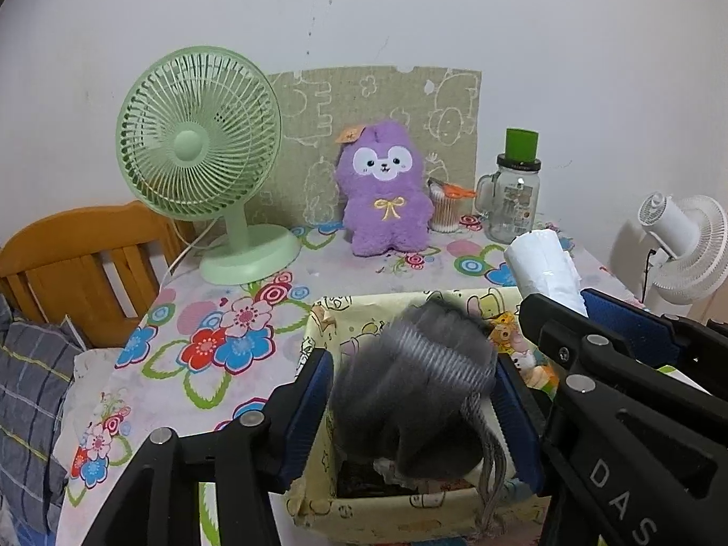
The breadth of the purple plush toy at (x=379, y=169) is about 11.9 centimetres.
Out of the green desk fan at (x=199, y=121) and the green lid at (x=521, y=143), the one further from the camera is the green lid.
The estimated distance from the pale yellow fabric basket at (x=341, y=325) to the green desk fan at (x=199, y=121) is 26.7 centimetres.
